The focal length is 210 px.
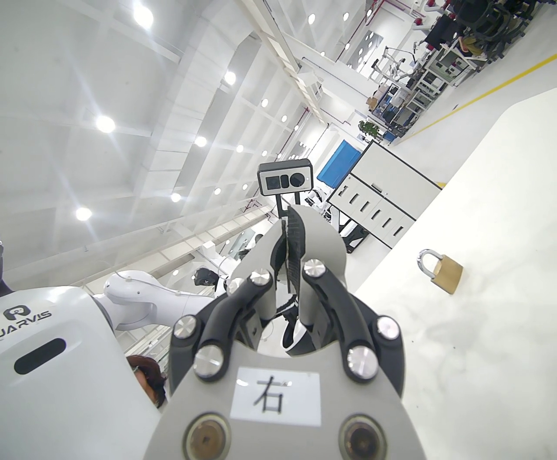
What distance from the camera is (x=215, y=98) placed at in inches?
177.07

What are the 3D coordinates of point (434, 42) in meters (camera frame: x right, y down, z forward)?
(3.277, -3.822, 4.172)

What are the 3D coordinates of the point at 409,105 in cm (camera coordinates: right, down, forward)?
(363.4, -326.4, 584.6)

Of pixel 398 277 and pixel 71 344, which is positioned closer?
pixel 71 344

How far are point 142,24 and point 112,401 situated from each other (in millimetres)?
3980

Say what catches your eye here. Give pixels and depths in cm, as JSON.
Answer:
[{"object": "lock", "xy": [443, 271], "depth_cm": 28.2}]

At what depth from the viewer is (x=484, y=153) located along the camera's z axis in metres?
0.40

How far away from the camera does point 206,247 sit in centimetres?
620.4

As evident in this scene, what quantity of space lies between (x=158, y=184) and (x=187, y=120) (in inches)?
58.55

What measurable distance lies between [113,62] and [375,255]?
443.7 centimetres

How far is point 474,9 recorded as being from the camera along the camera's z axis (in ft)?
9.36

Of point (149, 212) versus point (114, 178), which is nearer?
point (114, 178)

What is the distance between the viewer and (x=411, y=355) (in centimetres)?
27.5

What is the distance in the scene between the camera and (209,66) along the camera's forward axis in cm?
362.1

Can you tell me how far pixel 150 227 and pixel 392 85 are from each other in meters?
7.50

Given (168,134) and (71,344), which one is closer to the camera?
(71,344)

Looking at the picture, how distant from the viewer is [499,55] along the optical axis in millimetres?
2997

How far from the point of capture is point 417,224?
50.2 centimetres
